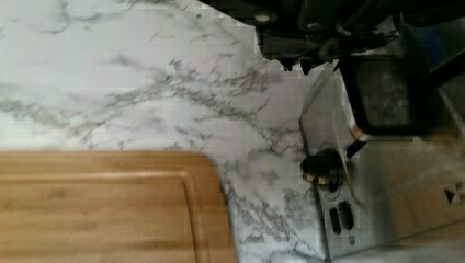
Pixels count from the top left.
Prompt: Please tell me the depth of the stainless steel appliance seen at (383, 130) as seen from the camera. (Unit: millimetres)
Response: 135 millimetres

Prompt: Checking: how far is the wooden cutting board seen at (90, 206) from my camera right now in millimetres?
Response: 223 millimetres

